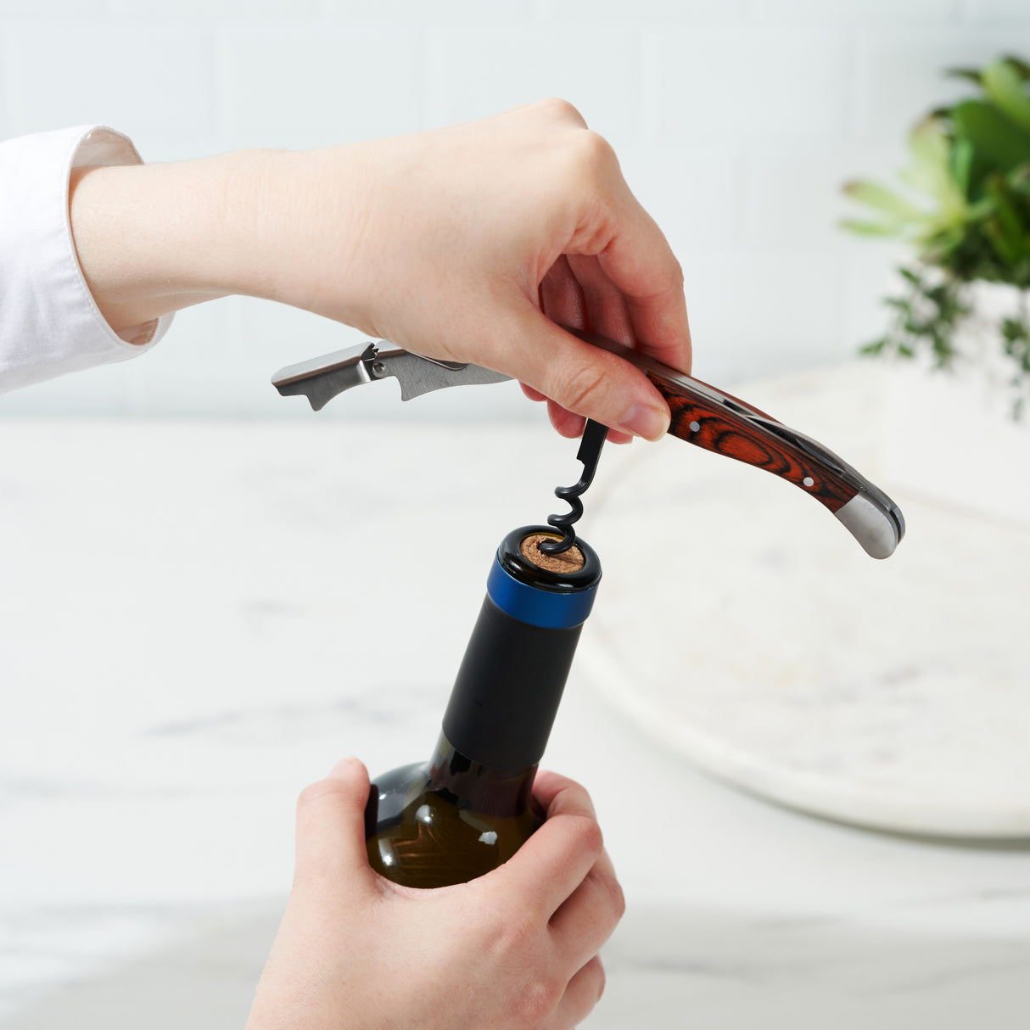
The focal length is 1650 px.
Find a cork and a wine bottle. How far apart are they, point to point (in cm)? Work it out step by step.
Cork: pixel (552, 559), depth ≈ 45.4 cm
Wine bottle: pixel (489, 724), depth ≈ 46.3 cm
Gap in the image plane ≈ 5.0 cm
Depth gap = 46.3 - 45.4 = 0.9 cm
Total distance = sqrt(gap in the image plane^2 + depth gap^2) = sqrt(5.0^2 + 0.9^2) = 5.1 cm
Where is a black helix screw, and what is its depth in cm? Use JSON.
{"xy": [576, 490], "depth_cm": 47.1}
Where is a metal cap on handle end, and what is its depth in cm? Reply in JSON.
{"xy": [872, 524], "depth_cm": 44.8}
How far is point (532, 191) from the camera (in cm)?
45.6
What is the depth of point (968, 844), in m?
0.65
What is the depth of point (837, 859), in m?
0.64
